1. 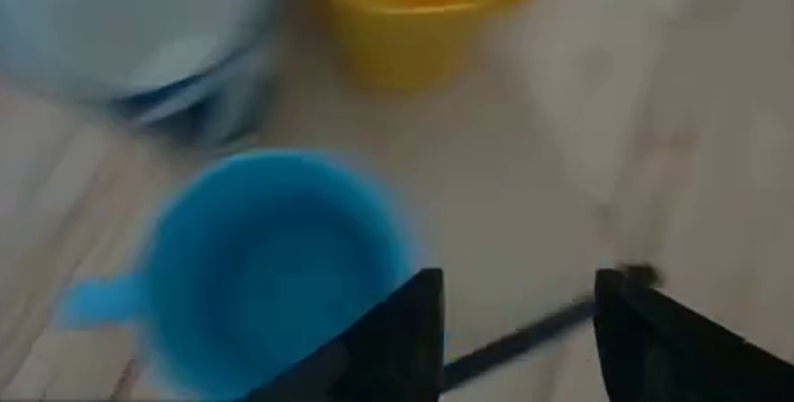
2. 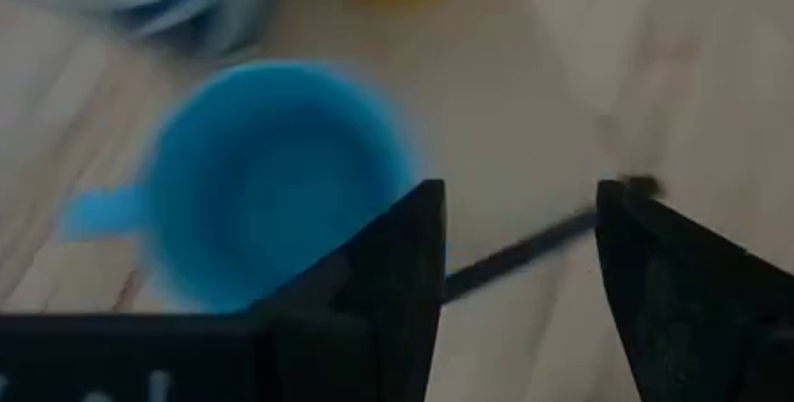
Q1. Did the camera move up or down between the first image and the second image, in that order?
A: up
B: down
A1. B: down

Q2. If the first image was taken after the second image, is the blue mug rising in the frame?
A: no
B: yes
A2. A: no

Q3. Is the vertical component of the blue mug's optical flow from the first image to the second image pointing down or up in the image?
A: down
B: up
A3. B: up

